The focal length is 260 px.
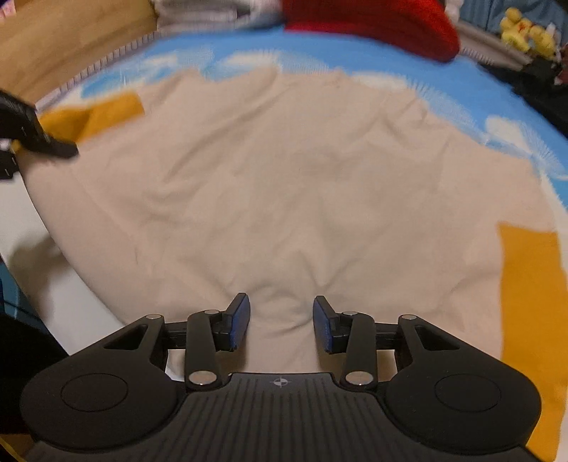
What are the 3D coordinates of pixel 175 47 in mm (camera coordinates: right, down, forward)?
(-357, -635, 665)

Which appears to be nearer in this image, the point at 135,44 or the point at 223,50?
the point at 223,50

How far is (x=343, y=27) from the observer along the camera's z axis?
0.64 meters

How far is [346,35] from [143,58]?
66.8 centimetres

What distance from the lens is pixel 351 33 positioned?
64.2 cm

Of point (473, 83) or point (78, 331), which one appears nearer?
point (78, 331)

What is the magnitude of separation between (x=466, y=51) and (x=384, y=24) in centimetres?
63.4

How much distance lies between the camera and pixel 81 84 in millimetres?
581

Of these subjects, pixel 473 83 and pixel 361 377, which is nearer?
pixel 361 377

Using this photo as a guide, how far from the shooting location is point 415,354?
6.4cm

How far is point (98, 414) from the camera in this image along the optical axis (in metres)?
0.04

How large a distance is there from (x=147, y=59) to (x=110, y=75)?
5.03 inches

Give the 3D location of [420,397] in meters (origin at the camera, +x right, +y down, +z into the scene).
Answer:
(0.031, 0.036, 0.046)

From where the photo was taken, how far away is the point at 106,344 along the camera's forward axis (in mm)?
66

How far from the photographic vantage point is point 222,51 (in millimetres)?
587

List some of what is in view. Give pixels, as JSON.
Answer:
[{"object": "beige shirt", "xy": [284, 185]}]

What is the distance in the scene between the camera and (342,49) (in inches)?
23.24

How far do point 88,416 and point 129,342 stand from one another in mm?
42
